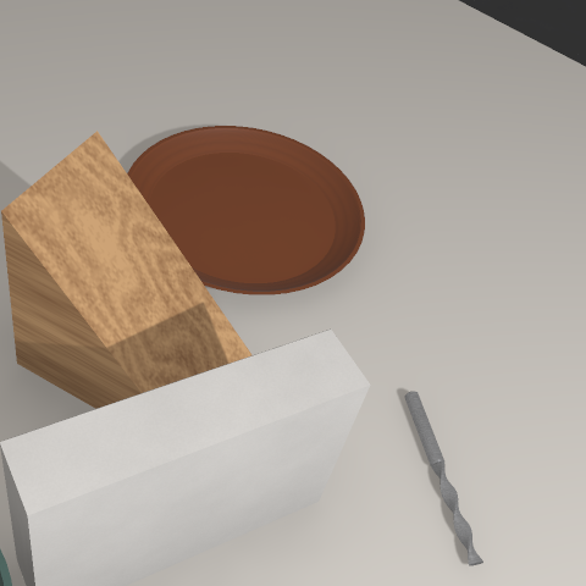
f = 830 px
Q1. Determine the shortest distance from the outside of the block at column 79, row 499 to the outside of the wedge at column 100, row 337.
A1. about 0.008m

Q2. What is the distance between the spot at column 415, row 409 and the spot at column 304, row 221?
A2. about 0.139m

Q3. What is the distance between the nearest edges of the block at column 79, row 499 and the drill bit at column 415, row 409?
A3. about 0.058m

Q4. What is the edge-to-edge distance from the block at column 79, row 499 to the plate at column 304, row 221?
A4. about 0.087m

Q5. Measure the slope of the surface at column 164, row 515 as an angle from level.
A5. about 90 degrees

